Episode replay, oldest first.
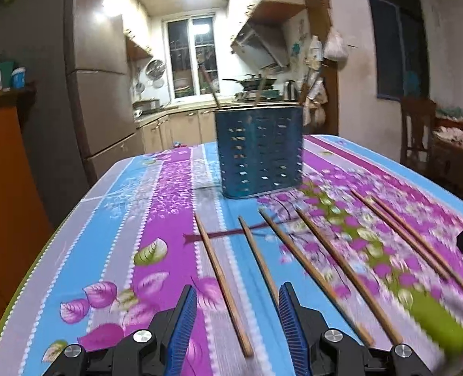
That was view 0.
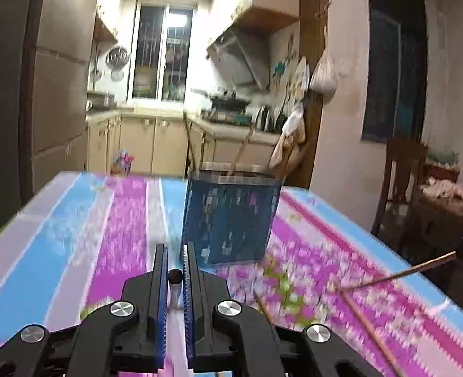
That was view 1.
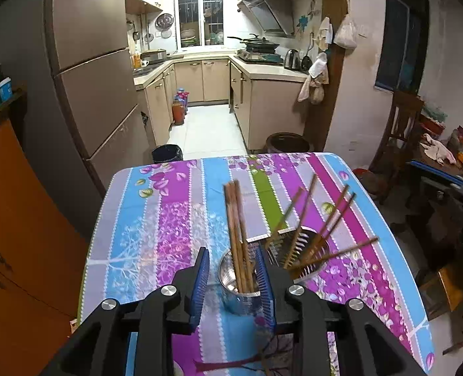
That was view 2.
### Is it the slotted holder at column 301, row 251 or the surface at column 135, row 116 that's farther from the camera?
The surface at column 135, row 116.

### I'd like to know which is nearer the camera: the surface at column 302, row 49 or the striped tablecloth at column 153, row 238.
The striped tablecloth at column 153, row 238.

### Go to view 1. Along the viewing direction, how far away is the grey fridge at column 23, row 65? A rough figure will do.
68 cm.

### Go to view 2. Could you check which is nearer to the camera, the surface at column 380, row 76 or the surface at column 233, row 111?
The surface at column 380, row 76.

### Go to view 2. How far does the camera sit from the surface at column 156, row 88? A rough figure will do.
157 cm.

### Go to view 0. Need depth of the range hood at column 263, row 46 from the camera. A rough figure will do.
218 cm.

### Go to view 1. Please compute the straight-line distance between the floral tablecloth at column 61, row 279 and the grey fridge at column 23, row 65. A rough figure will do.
75 cm.

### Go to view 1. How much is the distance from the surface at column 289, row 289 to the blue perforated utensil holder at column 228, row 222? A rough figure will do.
14 cm.

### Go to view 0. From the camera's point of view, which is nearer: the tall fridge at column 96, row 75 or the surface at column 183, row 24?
The tall fridge at column 96, row 75.

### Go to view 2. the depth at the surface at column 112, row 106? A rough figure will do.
73 cm.

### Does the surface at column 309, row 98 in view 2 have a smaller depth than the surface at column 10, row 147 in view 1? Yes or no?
No.

